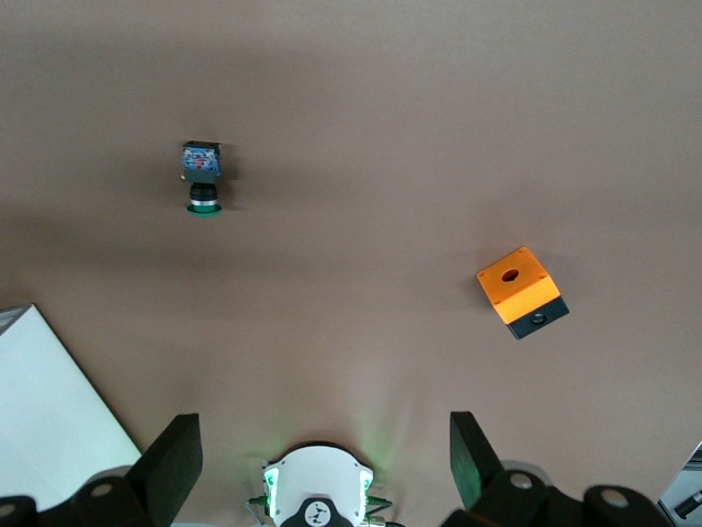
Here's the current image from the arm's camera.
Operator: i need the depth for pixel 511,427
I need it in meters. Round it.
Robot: ~0.71 m
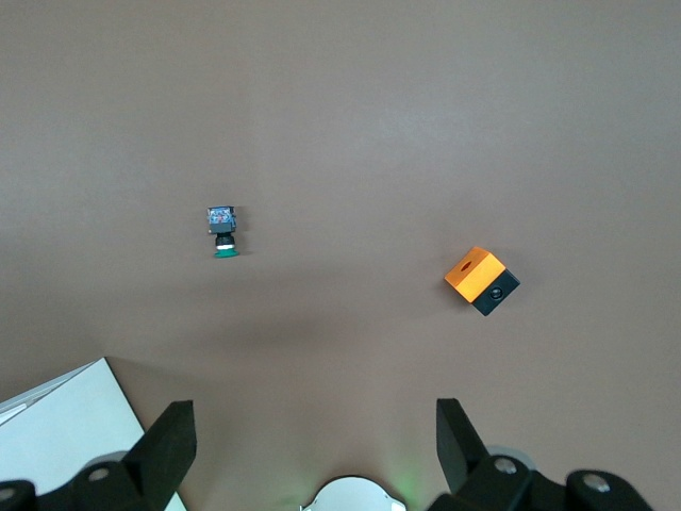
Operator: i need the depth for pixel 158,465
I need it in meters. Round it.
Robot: ~0.12 m
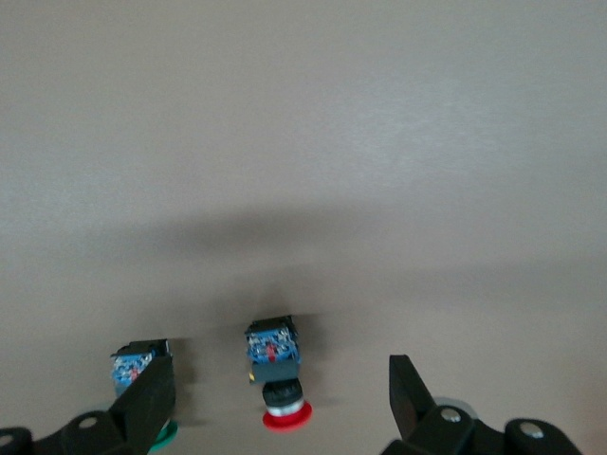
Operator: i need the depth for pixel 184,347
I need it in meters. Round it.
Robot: ~0.30 m
